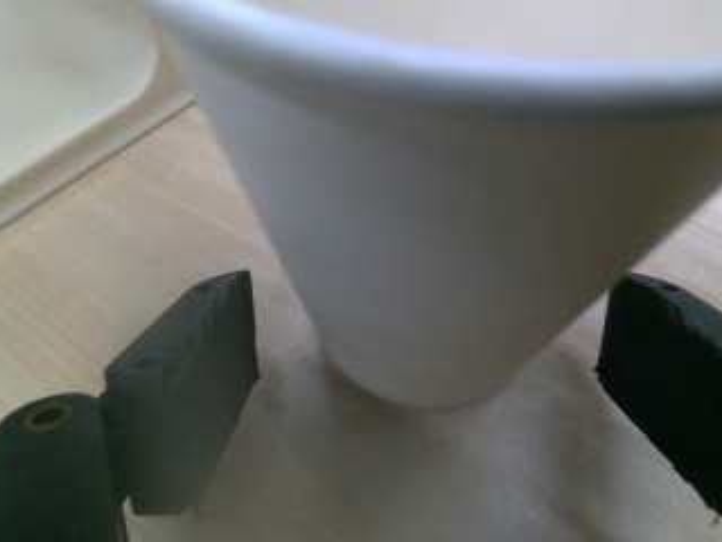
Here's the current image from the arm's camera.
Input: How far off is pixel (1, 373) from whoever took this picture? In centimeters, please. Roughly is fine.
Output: 11
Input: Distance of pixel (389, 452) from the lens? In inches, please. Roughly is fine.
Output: 4
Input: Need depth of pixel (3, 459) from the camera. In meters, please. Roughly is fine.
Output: 0.05
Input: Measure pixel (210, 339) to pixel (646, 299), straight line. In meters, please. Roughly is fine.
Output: 0.07
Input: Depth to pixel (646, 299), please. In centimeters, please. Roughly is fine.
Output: 8
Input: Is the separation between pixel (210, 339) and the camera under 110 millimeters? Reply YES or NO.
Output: YES
